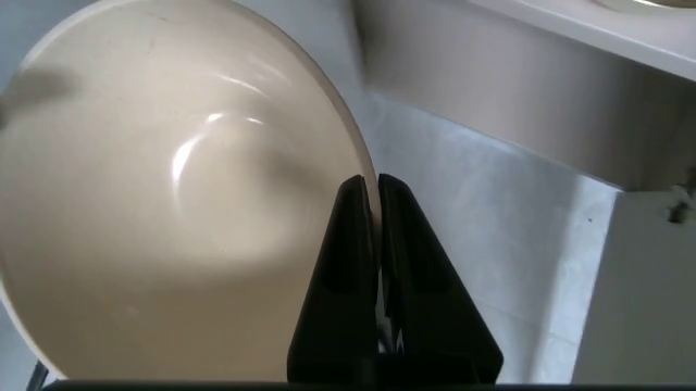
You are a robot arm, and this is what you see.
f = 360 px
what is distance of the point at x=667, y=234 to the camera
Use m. 0.394m
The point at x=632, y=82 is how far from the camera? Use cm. 45.6cm
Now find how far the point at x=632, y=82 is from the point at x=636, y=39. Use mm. 297mm
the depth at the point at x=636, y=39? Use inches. 8.9in
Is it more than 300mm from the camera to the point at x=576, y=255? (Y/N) Y
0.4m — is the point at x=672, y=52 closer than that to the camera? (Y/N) Y
